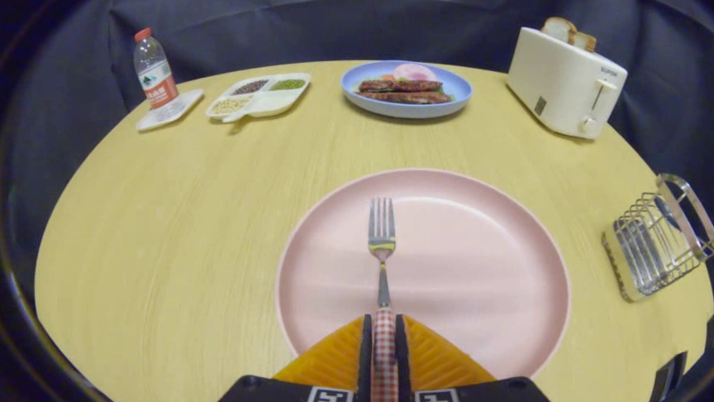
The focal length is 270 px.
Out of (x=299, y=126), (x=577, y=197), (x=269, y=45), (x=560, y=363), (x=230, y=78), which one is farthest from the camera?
(x=269, y=45)

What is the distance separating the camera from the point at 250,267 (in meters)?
0.192

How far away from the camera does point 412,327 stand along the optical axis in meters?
0.122

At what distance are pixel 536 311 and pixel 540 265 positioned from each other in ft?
0.148

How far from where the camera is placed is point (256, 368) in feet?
0.439

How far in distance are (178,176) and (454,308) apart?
338 mm

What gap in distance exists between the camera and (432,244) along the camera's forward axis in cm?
19.8

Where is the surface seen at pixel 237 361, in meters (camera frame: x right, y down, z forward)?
(-0.088, 0.124, 0.137)

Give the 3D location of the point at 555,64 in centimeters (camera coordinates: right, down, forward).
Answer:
(28.2, -23.9, 25.8)

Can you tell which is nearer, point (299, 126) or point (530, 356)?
point (530, 356)

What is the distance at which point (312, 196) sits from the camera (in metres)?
0.247

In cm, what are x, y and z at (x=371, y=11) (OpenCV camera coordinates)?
(1.1, -55.2, 50.6)

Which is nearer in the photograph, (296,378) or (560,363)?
(296,378)

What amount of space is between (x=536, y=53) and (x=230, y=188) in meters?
0.503

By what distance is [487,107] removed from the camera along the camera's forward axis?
1.252 ft

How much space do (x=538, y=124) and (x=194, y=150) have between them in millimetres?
533

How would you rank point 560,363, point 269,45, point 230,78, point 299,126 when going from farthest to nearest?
point 269,45, point 230,78, point 299,126, point 560,363

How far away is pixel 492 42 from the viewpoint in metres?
0.539

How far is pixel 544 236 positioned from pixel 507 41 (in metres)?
0.709

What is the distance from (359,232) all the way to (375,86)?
0.837ft

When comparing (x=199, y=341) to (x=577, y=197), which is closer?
(x=199, y=341)

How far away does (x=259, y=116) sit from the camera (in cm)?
35.8

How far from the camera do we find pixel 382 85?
0.343 meters
